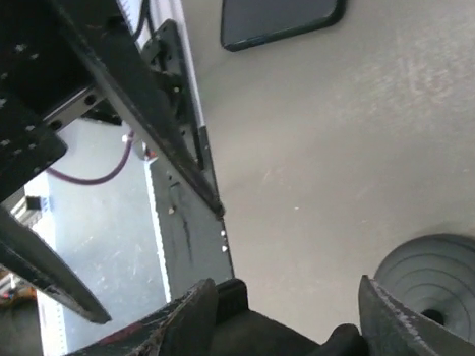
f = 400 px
Query: Tell me if the tool tip is pointed at the phone at pixel (261, 15) with no more than 2 cm of miss.
A: Yes
B: No
Result: B
Query: How far ahead along the tool axis is the phone at pixel (261, 15) from the TCP?
A: 32.4 cm
B: 17.6 cm
Result: A
